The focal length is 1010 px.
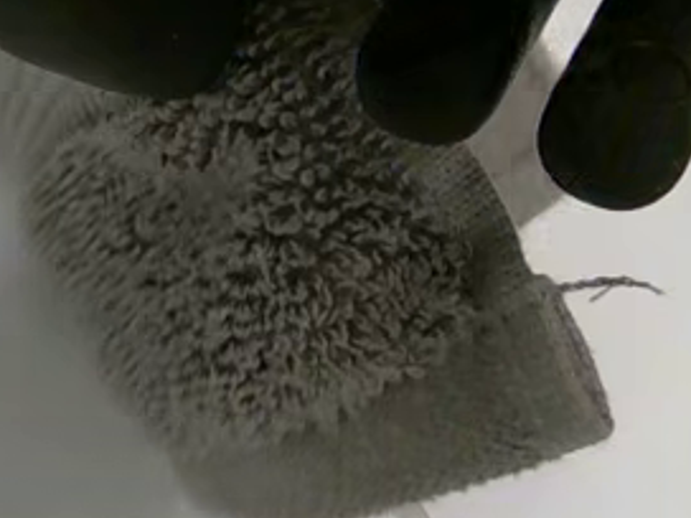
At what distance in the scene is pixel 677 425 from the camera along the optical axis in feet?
1.319

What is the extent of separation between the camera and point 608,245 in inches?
16.38

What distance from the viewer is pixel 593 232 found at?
413 millimetres

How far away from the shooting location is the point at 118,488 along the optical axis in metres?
0.259

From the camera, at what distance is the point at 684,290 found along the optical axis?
43.7 centimetres

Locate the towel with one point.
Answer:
(280, 293)

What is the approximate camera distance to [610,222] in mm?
424

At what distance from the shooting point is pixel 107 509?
255 millimetres
